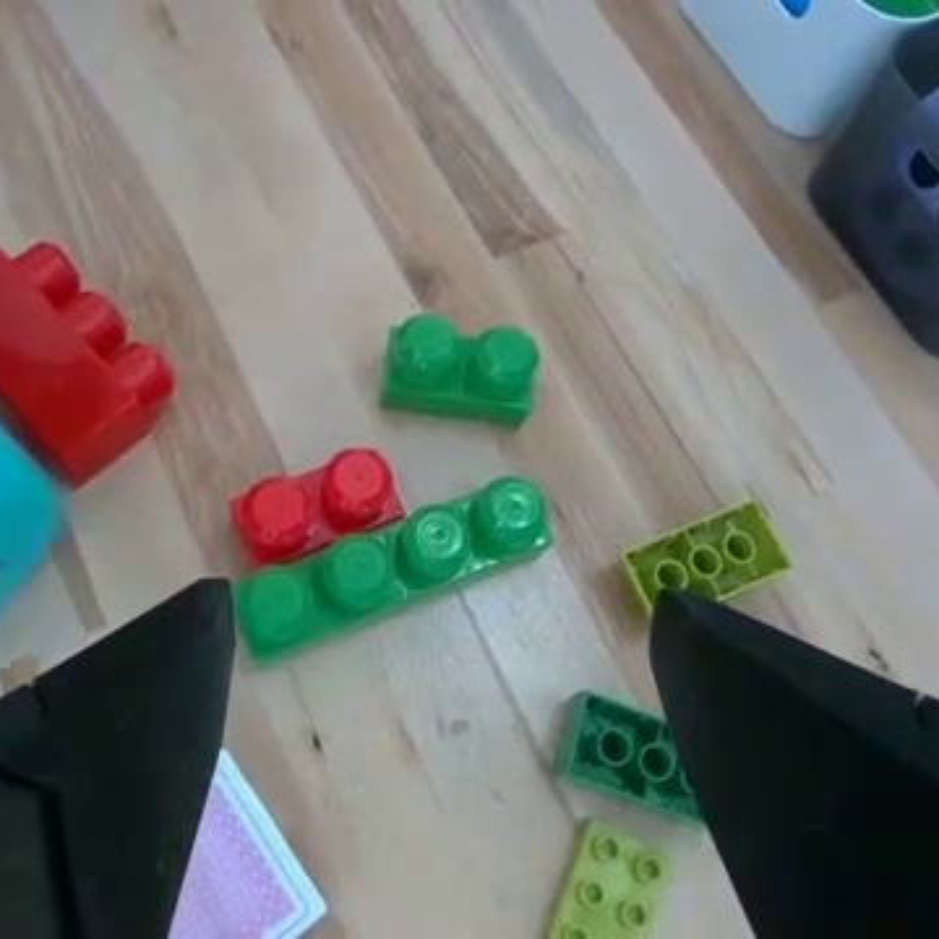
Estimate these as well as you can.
1. If the lime brick at (721, 556) and the green brick at (460, 538) were accidentally swapped, on which side of the green brick at (460, 538) would the lime brick at (721, 556) then be, right or left?
left
2. If this shot were displayed unmirrored, unlike a selfie preview, is the lime brick at (721, 556) on the left or right of the green brick at (460, 538)?
right
